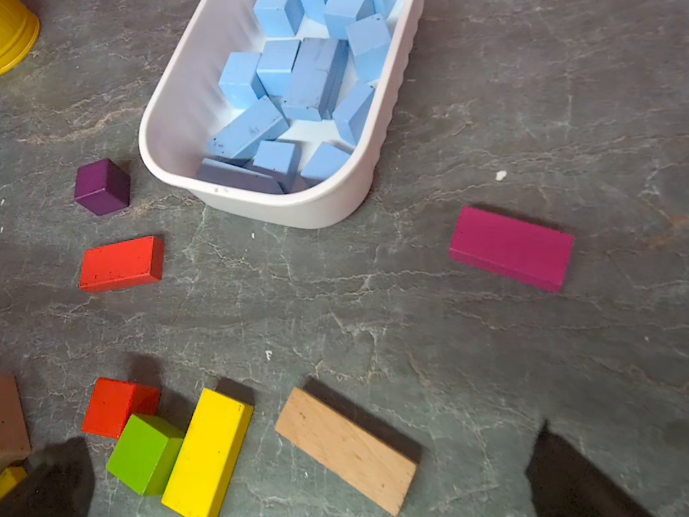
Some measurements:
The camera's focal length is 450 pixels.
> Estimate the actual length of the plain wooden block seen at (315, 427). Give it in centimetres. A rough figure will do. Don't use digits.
Seven centimetres
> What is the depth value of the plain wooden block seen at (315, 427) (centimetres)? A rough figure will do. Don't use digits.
Twenty-four centimetres
